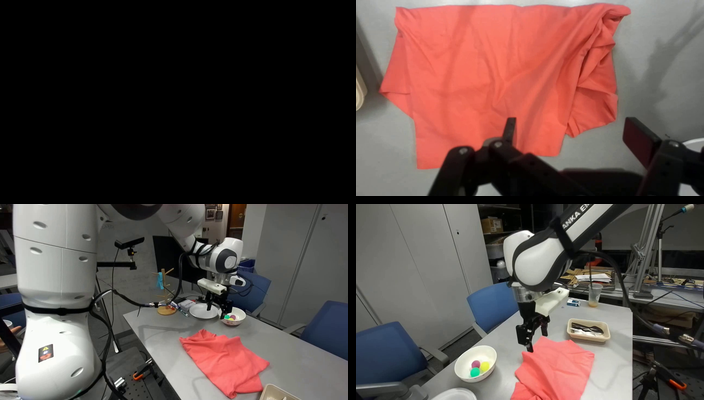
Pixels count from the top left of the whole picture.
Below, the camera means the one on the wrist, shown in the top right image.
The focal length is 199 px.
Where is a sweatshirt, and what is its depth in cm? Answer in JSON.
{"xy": [486, 76], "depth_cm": 35.7}
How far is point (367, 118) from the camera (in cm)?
37.8
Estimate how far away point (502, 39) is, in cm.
34.3
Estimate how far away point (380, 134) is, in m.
0.385
